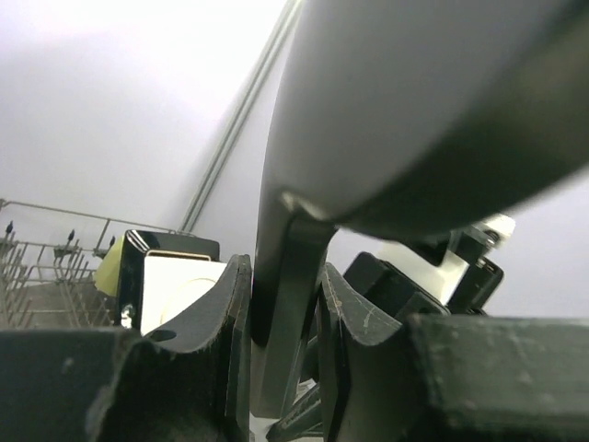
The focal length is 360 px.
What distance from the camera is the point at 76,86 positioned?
1.996 feet

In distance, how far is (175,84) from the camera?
75.7cm

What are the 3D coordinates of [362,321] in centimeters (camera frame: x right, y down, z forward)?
(1.5, 2.3, 8.4)

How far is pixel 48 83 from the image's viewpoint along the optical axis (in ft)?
1.880

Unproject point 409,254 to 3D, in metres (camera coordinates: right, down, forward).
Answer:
(0.078, 0.021, 0.246)

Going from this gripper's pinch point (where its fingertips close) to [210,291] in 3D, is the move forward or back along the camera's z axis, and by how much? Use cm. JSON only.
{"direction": "back", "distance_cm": 4.2}

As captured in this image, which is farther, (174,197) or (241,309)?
(174,197)

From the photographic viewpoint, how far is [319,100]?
3.08 inches

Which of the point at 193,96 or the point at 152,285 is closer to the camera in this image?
the point at 152,285

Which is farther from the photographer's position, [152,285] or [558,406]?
[152,285]

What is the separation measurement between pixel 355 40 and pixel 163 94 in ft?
2.534

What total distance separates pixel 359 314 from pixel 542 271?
649 mm

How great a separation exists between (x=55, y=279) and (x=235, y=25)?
652 mm

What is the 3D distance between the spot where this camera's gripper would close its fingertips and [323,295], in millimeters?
42

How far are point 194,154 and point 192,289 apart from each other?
1.342 feet

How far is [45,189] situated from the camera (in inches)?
26.04

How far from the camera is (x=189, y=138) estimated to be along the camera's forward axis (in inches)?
34.20

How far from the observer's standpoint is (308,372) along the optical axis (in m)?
0.231

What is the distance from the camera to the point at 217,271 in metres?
0.684

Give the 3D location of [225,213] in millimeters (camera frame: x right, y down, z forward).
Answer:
(-193, -27, 991)

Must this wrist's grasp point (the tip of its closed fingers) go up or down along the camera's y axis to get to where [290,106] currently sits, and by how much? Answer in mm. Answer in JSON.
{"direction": "up", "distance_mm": 46}

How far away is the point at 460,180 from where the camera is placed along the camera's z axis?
0.062m

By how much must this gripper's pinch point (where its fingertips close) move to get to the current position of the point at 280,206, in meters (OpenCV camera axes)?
(-0.001, -0.022, -0.055)

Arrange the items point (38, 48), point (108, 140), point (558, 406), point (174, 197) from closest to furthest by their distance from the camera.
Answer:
1. point (558, 406)
2. point (38, 48)
3. point (108, 140)
4. point (174, 197)

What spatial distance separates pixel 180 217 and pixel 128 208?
0.174 meters

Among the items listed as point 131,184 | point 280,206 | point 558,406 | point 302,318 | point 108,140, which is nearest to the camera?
point 558,406

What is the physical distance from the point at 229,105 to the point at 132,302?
21.60 inches
